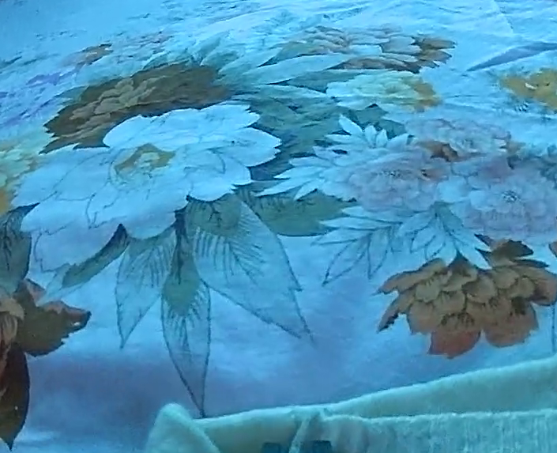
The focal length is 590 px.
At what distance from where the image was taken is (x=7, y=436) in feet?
0.542

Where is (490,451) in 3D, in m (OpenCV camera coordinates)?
(0.053, 0.054, 0.131)

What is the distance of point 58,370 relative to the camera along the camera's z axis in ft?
0.606

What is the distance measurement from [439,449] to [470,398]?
2.0 centimetres

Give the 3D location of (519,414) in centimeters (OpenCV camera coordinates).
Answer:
(6.3, 4.7, 13.8)

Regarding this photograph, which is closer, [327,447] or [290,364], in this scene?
[327,447]

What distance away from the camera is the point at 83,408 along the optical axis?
6.74 inches

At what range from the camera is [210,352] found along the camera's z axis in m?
0.182

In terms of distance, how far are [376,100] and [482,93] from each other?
6.6 cm

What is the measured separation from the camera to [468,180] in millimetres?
251

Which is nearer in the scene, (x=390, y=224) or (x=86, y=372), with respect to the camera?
(x=86, y=372)

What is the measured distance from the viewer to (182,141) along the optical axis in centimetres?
30.7

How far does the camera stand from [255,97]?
345 mm

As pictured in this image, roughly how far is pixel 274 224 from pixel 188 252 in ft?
0.117

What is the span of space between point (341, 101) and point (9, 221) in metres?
0.187

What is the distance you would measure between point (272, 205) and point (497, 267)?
0.095 metres

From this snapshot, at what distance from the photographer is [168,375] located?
0.580 feet

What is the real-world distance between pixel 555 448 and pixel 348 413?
0.056 meters

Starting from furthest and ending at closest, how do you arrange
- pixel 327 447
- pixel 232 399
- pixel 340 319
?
1. pixel 340 319
2. pixel 232 399
3. pixel 327 447

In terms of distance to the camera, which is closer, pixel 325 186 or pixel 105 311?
pixel 105 311

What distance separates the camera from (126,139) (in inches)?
12.71

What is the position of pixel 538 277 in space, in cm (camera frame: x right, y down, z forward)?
(9.3, 1.6, 19.6)

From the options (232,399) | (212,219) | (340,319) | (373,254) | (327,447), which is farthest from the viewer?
(212,219)
